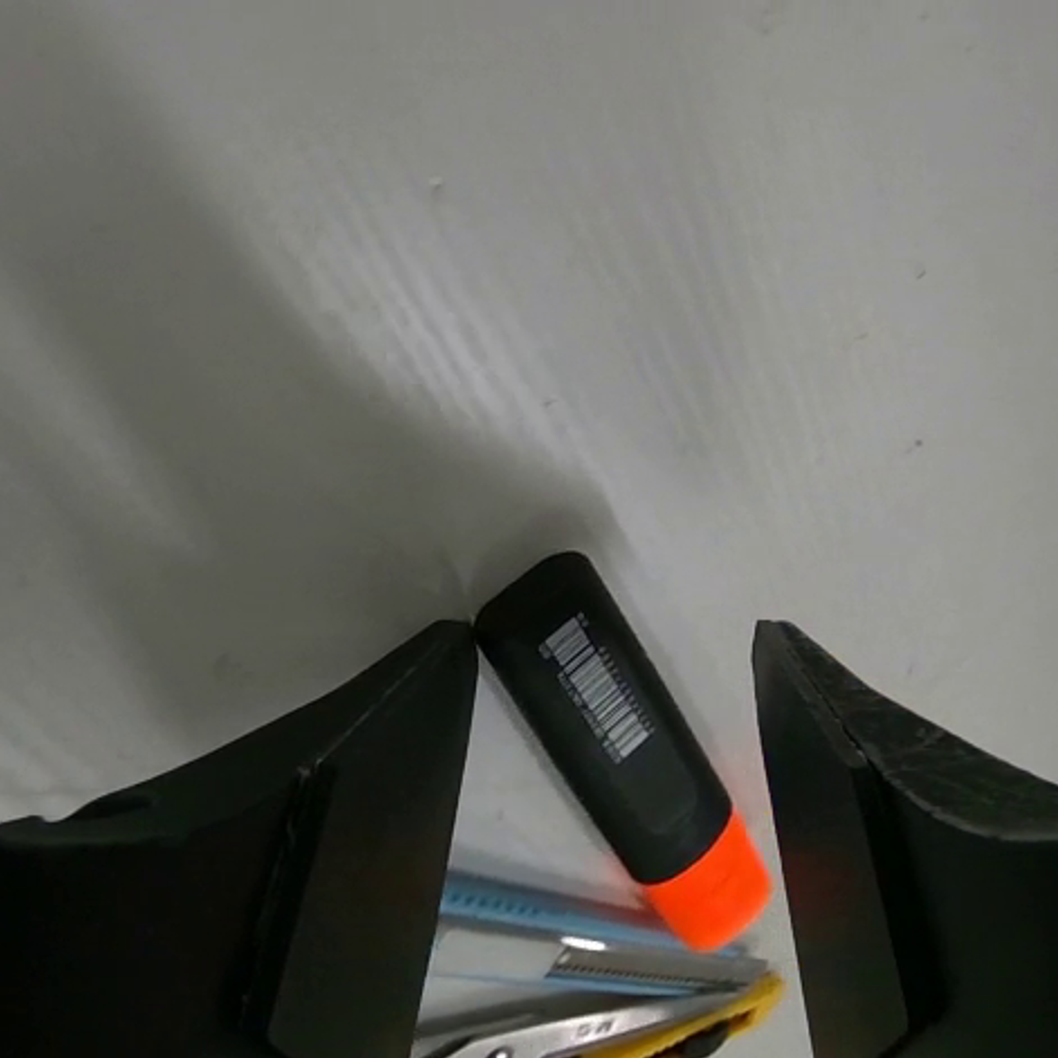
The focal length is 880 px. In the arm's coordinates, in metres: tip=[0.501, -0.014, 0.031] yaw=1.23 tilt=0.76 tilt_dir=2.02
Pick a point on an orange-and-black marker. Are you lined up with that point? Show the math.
Orange-and-black marker: at (564, 652)
Spot straight below the gripper: (601, 630)
Gap right in the image ~ -0.008 m
Gap up in the image ~ -0.002 m
Image right, in the arm's axes = (cos(yaw), sin(yaw)) = (cos(1.23), sin(1.23)) = (0.334, 0.942)
Image up, in the arm's axes = (-sin(yaw), cos(yaw)) = (-0.942, 0.334)
Move = gap right * image right + gap up * image up = -0.008 * (0.334, 0.942) + (-0.002) * (-0.942, 0.334) = (-0.001, -0.008) m
Goal = tip + move = (0.501, -0.014) + (-0.001, -0.008) = (0.500, -0.022) m
Length of the move = sqrt((-0.001)**2 + (-0.008)**2) = 0.008 m
Lined up (within 0.02 m)? 0.008 < 0.02, so yes
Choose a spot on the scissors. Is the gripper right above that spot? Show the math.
Scissors: at (666, 1032)
Spot straight below the gripper: (601, 630)
Gap right in the image ~ 0.021 m
Gap up in the image ~ -0.123 m
Image right, in the arm's axes = (cos(yaw), sin(yaw)) = (cos(1.23), sin(1.23)) = (0.334, 0.942)
Image up, in the arm's axes = (-sin(yaw), cos(yaw)) = (-0.942, 0.334)
Move = gap right * image right + gap up * image up = 0.021 * (0.334, 0.942) + (-0.123) * (-0.942, 0.334) = (0.123, -0.021) m
Goal = tip + move = (0.501, -0.014) + (0.123, -0.021) = (0.624, -0.035) m
Length of the move = sqrt(0.123**2 + (-0.021)**2) = 0.125 m
Lined up (within 0.02 m)? 0.125 >= 0.02, so no
